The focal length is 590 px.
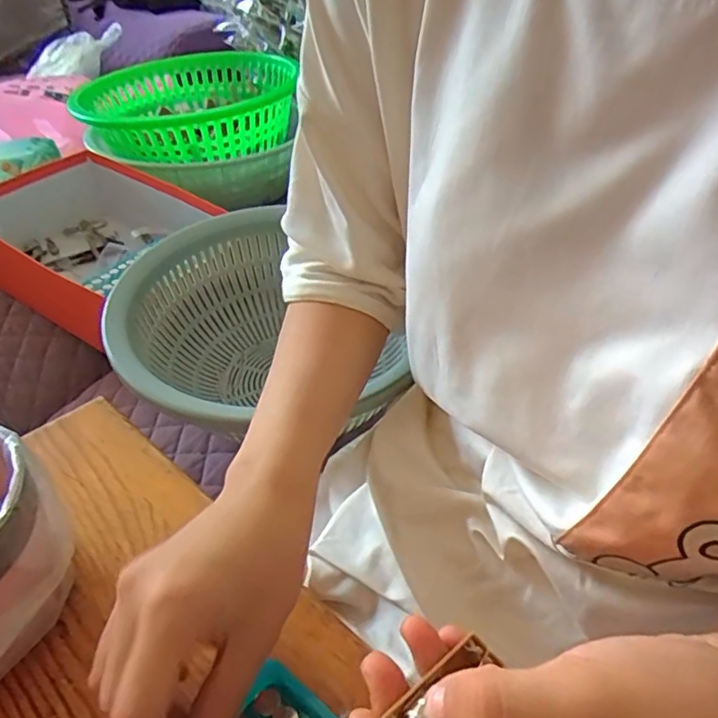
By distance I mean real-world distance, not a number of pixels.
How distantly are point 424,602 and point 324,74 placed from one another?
0.268m

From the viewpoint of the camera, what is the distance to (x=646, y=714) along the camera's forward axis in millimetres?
156

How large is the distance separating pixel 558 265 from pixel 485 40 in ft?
0.272

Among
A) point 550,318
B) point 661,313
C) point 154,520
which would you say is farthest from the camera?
point 154,520

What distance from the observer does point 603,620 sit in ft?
0.852

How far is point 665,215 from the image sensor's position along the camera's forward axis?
0.186 meters

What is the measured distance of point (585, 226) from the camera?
20.7 centimetres

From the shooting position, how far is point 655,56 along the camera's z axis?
0.173 m

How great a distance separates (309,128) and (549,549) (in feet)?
0.763

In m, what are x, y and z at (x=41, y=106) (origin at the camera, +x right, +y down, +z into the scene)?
(-0.530, -0.421, 0.990)

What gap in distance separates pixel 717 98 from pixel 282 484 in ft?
0.707

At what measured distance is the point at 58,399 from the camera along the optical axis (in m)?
0.645

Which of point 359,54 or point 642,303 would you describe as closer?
point 642,303

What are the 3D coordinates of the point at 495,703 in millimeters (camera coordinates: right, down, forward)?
(37, 92, 159)

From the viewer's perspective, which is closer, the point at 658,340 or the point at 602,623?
the point at 658,340

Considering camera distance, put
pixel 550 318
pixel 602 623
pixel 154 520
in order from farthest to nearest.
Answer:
pixel 154 520 → pixel 602 623 → pixel 550 318

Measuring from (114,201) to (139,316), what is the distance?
13.46 inches

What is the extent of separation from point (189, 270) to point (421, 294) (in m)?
0.363

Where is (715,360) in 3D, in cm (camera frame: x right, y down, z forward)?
(10.9, 0.0, 18.2)

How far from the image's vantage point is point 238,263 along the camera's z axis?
1.996 feet

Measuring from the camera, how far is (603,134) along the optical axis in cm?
19.1

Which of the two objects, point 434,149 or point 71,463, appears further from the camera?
point 71,463

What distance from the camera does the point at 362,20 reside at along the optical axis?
253 mm
